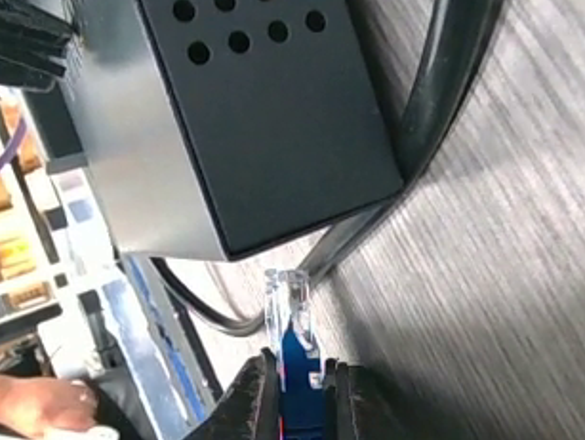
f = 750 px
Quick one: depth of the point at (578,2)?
approximately 6.4 cm
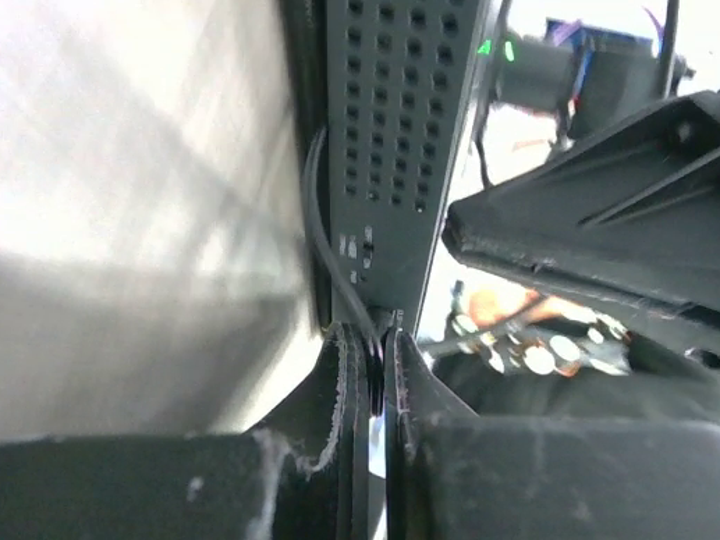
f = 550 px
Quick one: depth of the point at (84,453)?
approximately 3.4 cm
